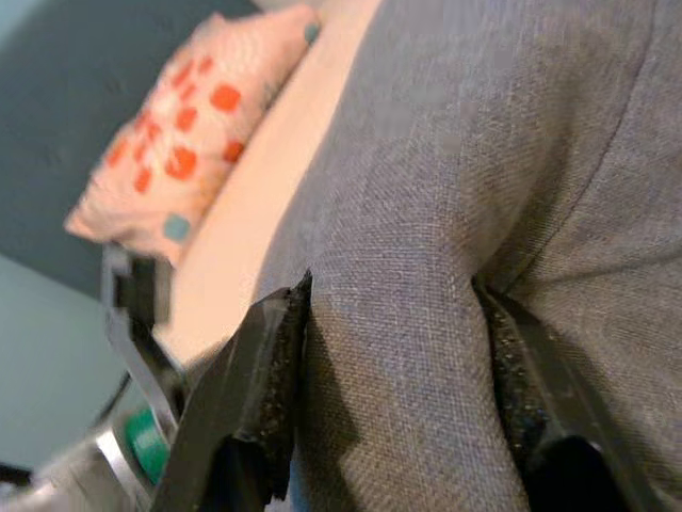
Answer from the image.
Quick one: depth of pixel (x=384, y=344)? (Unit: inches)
3.2
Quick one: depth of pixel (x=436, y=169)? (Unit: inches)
3.7
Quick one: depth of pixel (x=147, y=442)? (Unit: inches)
7.7
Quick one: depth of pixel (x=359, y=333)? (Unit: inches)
3.3
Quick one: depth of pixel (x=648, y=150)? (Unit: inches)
4.1
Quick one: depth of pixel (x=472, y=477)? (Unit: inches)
2.6
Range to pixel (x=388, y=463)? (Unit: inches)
2.8
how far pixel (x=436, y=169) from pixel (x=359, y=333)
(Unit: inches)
1.5
